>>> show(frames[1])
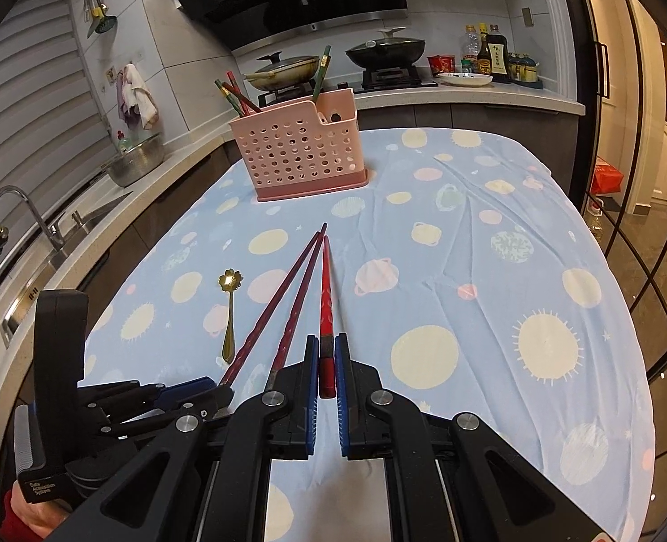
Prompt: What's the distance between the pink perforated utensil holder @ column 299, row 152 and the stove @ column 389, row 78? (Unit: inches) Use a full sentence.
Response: In the real scene, the pink perforated utensil holder @ column 299, row 152 and the stove @ column 389, row 78 are separated by 31.6 inches, point to point.

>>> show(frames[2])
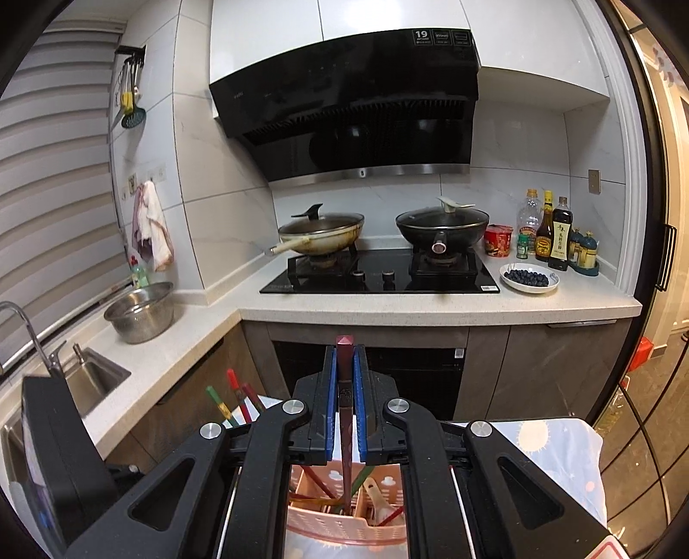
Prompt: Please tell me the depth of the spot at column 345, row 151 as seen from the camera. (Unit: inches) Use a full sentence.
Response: The spot at column 345, row 151 appears at a camera distance of 38.0 inches.

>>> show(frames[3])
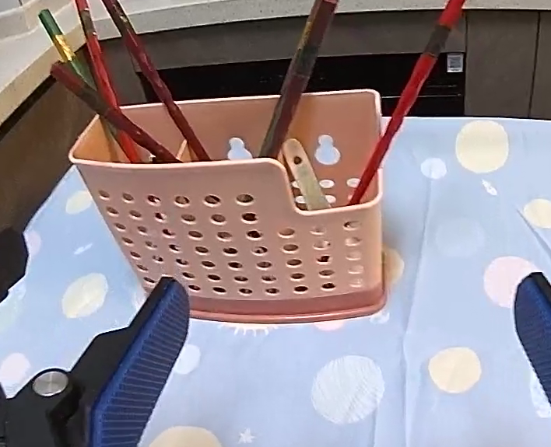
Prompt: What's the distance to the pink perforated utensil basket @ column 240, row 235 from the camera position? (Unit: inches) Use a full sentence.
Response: The pink perforated utensil basket @ column 240, row 235 is at a depth of 11.2 inches.

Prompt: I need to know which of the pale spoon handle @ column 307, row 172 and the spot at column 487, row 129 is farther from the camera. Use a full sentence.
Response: Between the pale spoon handle @ column 307, row 172 and the spot at column 487, row 129, the more distant from the lens is the spot at column 487, row 129.

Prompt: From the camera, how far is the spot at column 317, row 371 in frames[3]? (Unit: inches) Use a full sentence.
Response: The depth at the spot at column 317, row 371 in frames[3] is 12.2 inches.

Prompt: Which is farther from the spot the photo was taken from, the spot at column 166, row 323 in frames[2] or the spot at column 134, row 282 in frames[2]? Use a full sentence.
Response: Of the spot at column 166, row 323 in frames[2] and the spot at column 134, row 282 in frames[2], the camera is farther from the spot at column 134, row 282 in frames[2].

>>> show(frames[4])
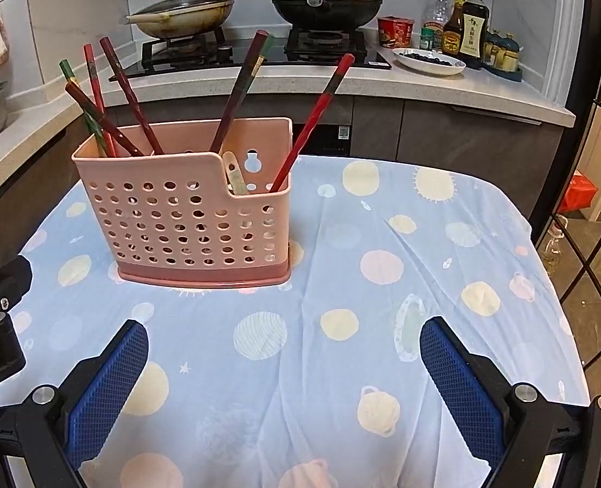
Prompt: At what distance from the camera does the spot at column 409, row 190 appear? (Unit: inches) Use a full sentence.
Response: In camera coordinates, the spot at column 409, row 190 has a depth of 17.3 inches.

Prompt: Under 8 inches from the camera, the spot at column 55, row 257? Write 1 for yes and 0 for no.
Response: 0

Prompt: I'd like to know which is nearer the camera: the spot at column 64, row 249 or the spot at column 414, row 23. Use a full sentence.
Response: Comparing the spot at column 64, row 249 with the spot at column 414, row 23, the nearer to the camera is the spot at column 64, row 249.

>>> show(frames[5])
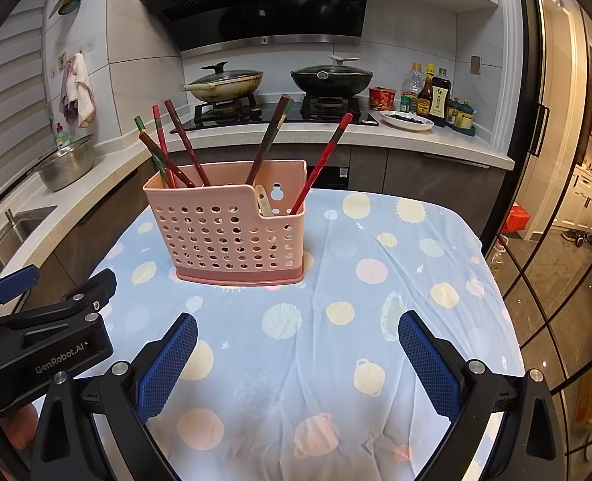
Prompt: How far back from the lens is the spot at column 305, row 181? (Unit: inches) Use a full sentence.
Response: From the lens, the spot at column 305, row 181 is about 11.0 inches away.

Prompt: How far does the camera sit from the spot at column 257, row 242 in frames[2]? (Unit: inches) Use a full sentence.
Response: The range from the camera to the spot at column 257, row 242 in frames[2] is 44.4 inches.

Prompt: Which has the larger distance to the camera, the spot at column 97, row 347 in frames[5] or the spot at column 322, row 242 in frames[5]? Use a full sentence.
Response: Between the spot at column 97, row 347 in frames[5] and the spot at column 322, row 242 in frames[5], the object deeper in the scene is the spot at column 322, row 242 in frames[5].

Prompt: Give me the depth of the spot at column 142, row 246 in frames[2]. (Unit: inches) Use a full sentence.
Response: The estimated depth of the spot at column 142, row 246 in frames[2] from the camera is 29.5 inches.

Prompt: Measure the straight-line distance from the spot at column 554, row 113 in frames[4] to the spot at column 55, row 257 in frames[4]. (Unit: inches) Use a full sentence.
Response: A string stretched from the spot at column 554, row 113 in frames[4] to the spot at column 55, row 257 in frames[4] would measure 42.9 inches.

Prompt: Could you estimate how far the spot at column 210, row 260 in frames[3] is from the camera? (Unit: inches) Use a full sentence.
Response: The spot at column 210, row 260 in frames[3] lies at roughly 12.1 inches from the camera.

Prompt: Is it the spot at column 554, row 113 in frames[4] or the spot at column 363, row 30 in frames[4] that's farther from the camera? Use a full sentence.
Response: For the spot at column 554, row 113 in frames[4] versus the spot at column 363, row 30 in frames[4], the deeper object is the spot at column 363, row 30 in frames[4].

